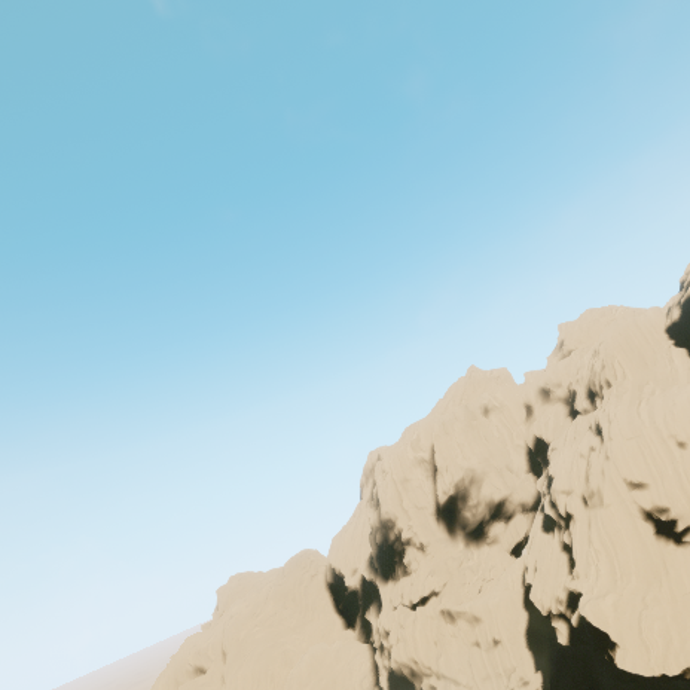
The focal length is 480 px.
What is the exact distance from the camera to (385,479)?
71.2 meters

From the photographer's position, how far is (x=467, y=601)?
64.1 m

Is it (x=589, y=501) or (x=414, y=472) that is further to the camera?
(x=414, y=472)

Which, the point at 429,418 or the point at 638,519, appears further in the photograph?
the point at 429,418

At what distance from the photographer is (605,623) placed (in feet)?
142

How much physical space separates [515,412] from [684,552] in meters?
35.6

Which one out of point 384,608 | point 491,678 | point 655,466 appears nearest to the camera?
point 655,466

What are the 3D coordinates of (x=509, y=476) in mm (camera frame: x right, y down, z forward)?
(24143, 19280, 71472)

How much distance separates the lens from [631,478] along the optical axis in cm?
4915

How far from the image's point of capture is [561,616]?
51089 millimetres

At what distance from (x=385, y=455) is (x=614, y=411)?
3177cm

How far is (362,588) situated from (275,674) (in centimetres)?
1868

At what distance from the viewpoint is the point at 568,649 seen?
52.7m

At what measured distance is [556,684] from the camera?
172ft

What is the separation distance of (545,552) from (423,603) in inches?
701

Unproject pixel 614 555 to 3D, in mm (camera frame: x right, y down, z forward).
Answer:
(26217, 20393, 47886)

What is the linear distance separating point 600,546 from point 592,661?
466 inches

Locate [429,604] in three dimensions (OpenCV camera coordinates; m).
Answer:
(11.00, 33.89, 64.20)

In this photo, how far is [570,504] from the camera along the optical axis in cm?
5510

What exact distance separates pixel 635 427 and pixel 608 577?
14.9 metres

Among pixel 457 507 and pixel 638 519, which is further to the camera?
pixel 457 507

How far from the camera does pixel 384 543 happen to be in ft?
234

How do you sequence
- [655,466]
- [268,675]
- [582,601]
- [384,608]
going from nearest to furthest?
[582,601]
[655,466]
[384,608]
[268,675]
